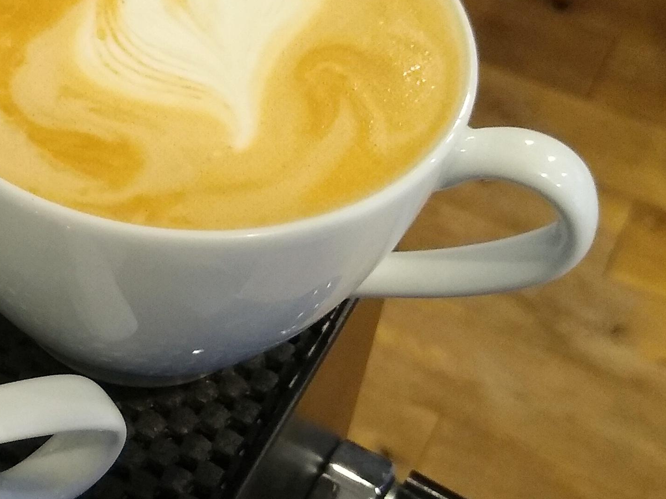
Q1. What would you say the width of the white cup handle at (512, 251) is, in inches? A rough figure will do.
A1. About 1 inch.

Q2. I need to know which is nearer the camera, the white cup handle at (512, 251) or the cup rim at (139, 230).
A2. the cup rim

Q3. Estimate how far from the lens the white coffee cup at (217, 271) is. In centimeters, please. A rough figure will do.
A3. That's 28 centimeters.

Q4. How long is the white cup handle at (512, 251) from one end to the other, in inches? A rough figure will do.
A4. Around 2 inches long.

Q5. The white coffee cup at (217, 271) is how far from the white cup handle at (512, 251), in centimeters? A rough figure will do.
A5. About 7 centimeters.

